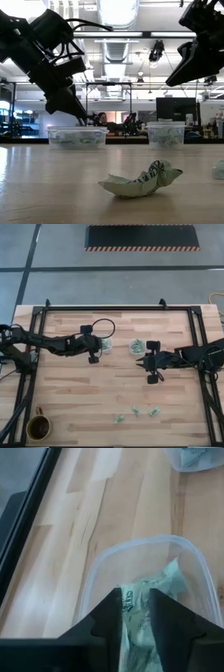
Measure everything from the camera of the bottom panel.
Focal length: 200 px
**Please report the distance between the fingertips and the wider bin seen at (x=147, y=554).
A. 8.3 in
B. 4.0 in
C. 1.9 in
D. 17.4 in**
B. 4.0 in

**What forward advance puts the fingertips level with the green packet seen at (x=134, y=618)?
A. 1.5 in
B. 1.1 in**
A. 1.5 in

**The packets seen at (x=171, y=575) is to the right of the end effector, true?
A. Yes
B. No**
A. Yes

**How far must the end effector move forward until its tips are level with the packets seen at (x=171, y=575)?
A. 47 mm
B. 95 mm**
A. 47 mm

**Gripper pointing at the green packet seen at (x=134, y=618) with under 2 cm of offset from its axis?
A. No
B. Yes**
A. No

